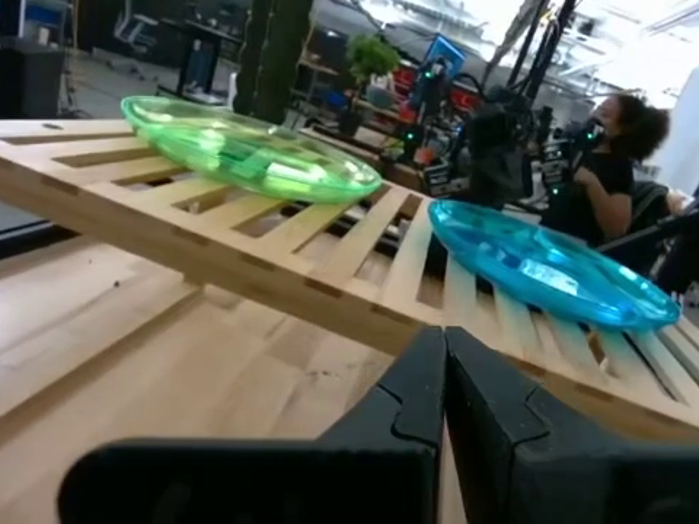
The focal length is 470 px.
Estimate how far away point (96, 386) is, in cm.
31.8
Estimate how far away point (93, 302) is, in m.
0.400
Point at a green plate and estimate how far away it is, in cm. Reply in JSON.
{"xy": [312, 173], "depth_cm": 27.7}
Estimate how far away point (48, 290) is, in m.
0.393
